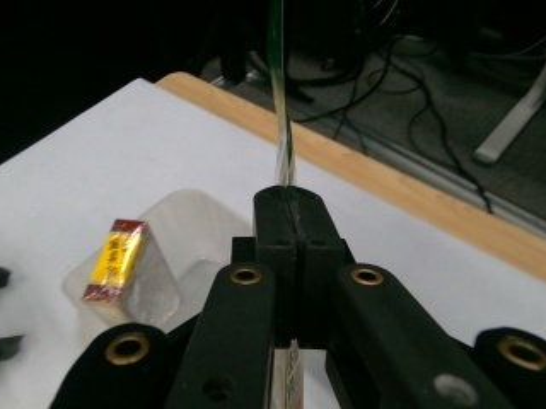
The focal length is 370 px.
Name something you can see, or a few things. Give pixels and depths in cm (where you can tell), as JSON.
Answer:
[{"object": "container", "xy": [185, 227], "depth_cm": 32.4}, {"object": "bag", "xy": [284, 128]}, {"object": "box", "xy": [113, 256], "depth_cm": 22.5}]

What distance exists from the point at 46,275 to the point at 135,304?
19.4 centimetres

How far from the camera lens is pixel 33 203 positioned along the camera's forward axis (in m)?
0.423

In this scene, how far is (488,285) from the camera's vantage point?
1.104 feet

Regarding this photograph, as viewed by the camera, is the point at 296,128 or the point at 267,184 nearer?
the point at 267,184

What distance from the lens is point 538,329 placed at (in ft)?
1.023

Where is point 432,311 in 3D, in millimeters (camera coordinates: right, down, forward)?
(136, 91, 325)

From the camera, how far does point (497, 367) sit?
5.7 cm

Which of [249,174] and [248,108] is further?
[248,108]

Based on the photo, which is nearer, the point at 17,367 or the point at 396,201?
the point at 17,367

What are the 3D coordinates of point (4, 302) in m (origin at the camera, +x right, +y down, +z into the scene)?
(-0.265, 0.097, 0.348)

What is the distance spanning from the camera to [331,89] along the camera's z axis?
161.6 centimetres

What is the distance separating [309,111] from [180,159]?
1.162m

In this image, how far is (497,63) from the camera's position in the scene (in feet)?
5.465

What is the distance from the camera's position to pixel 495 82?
5.202ft

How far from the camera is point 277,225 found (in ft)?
0.299

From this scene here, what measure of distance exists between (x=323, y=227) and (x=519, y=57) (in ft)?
6.443

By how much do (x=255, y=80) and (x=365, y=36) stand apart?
1.700 feet
